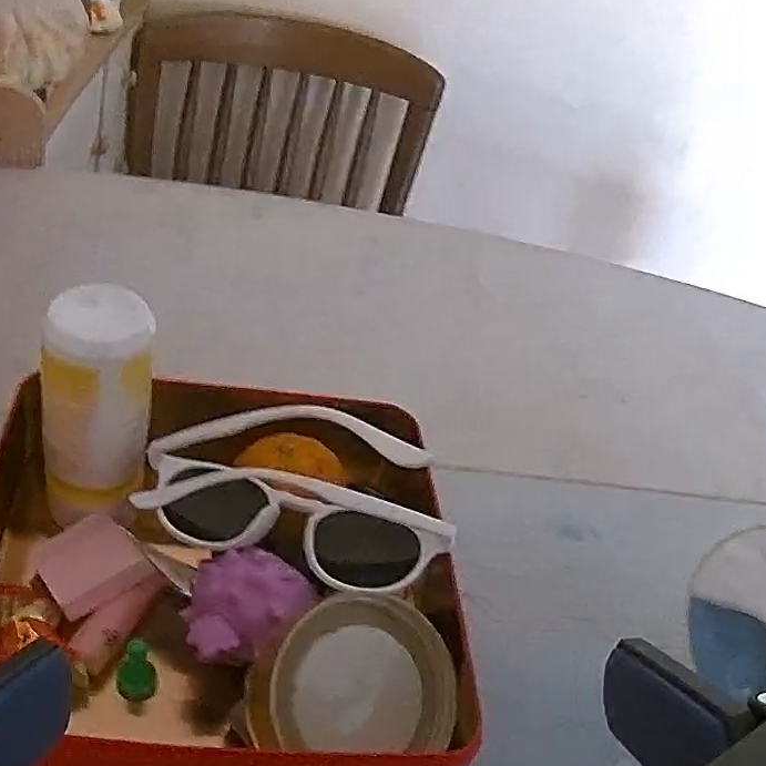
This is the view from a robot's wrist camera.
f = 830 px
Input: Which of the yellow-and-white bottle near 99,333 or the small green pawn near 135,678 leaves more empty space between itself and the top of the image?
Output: the small green pawn
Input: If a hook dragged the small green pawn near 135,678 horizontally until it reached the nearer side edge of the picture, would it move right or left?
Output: left
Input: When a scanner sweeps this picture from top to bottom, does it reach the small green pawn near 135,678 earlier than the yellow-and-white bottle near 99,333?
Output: no
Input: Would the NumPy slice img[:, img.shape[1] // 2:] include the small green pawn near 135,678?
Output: no
